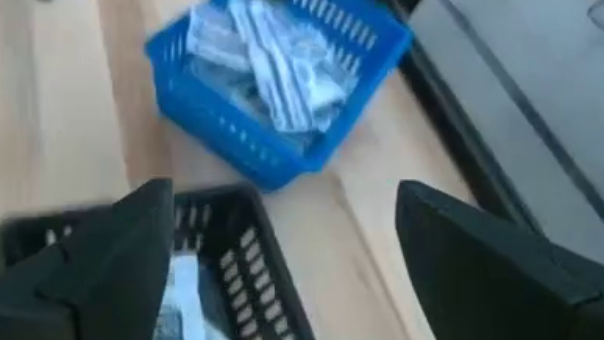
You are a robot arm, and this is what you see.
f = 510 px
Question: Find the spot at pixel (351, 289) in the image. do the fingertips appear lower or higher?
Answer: higher

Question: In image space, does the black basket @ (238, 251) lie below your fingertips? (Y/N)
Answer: Y

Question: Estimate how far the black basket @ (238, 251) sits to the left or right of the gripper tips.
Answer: left 0.010m

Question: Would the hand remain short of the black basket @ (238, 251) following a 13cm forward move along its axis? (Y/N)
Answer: N

